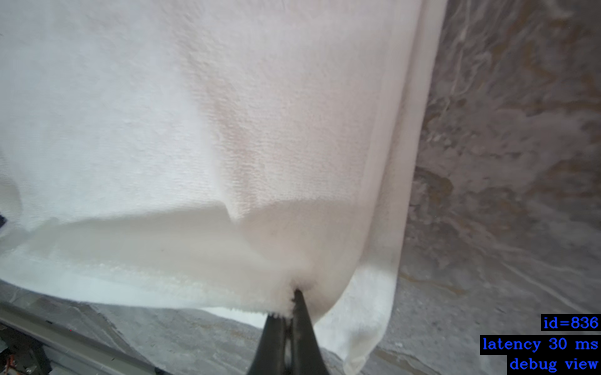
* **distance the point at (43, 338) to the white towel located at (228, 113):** 42.5 centimeters.
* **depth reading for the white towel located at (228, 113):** 9.6 centimeters.
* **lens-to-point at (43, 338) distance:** 28.5 centimeters.
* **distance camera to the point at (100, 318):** 21.9 centimeters.
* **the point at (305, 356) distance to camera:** 6.1 centimeters.
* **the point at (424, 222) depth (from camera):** 9.8 centimeters.
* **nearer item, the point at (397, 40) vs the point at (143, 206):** The point at (397, 40).
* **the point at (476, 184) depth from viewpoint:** 8.8 centimeters.
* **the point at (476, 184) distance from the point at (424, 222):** 2.5 centimeters.
